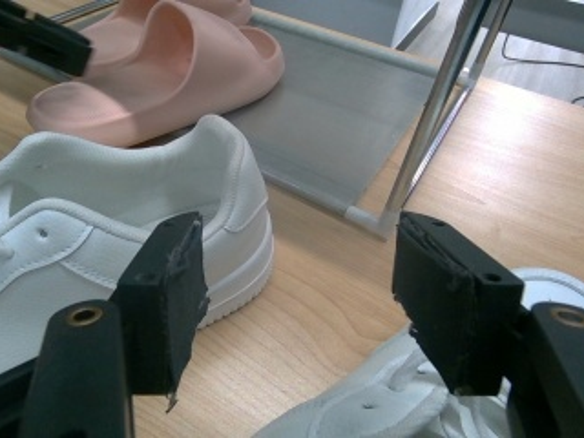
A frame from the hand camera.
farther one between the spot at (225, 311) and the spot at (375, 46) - The spot at (375, 46)
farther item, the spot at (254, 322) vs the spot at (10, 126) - The spot at (10, 126)
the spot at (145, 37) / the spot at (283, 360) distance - 0.31 metres
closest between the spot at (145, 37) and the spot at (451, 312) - The spot at (451, 312)
